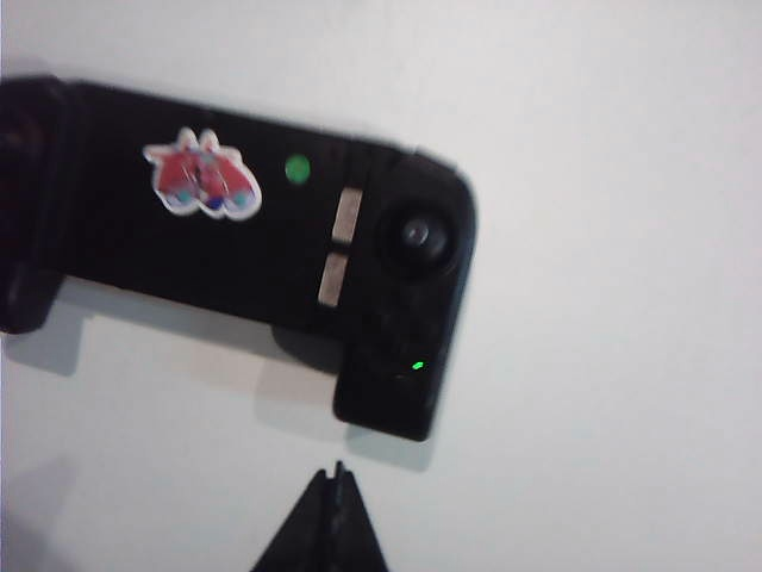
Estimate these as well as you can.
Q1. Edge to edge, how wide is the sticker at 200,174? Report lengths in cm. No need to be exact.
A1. 4 cm

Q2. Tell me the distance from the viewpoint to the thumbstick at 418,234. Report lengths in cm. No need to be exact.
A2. 19 cm

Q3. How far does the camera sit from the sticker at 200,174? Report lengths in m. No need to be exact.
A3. 0.21 m

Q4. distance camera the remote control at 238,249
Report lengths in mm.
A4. 209 mm

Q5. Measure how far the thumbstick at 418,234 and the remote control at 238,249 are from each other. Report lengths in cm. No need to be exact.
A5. 7 cm

